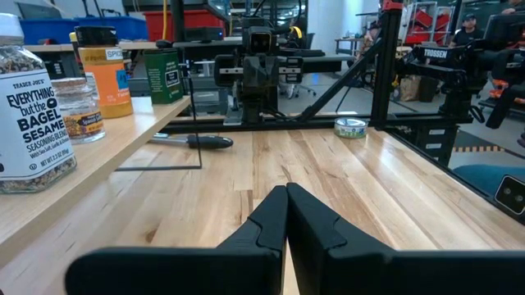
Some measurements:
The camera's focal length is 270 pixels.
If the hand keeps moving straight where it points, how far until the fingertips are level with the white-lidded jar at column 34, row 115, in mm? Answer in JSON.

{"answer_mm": 68}

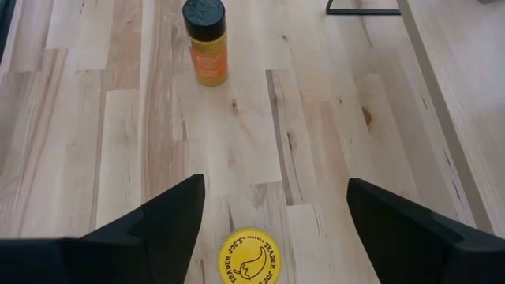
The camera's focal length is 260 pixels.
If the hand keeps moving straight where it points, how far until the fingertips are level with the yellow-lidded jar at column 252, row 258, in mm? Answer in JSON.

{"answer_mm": 53}

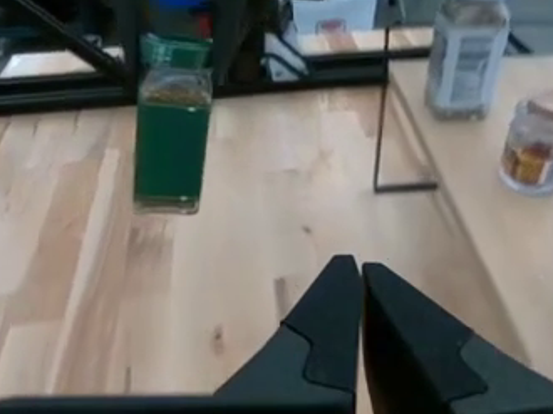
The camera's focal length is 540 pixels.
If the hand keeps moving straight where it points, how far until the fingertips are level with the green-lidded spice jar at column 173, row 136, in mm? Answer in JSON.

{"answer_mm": 219}

